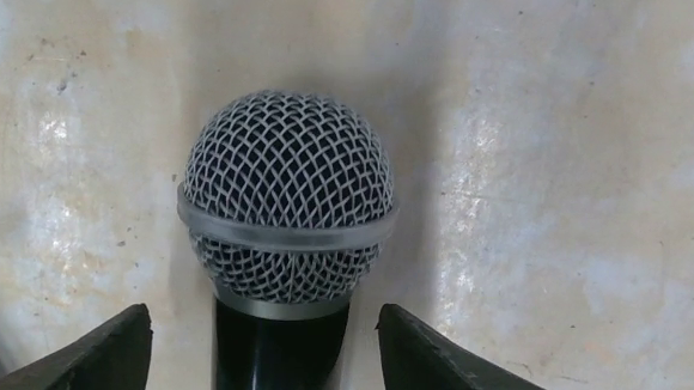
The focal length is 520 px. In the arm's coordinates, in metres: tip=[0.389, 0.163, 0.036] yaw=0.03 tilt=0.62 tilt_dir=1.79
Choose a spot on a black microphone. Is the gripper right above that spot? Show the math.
Black microphone: at (288, 203)
Where the gripper would land: (265, 314)
Error right in the image ≈ 0.010 m
Error up in the image ≈ 0.038 m
Image right, in the arm's axes = (cos(yaw), sin(yaw)) = (cos(0.03), sin(0.03)) = (1.000, 0.030)
Image up, in the arm's axes = (-sin(yaw), cos(yaw)) = (-0.030, 1.000)
Move = error right × image right + error up × image up = 0.010 × (1.000, 0.030) + 0.038 × (-0.030, 1.000) = (0.009, 0.038) m
Target = tip + move = (0.389, 0.163) + (0.009, 0.038) = (0.398, 0.201) m
Length of the move = √(0.009² + 0.038²) = 0.039 m
Lined up (within 0.02 m)? 0.039 ≥ 0.02, so no
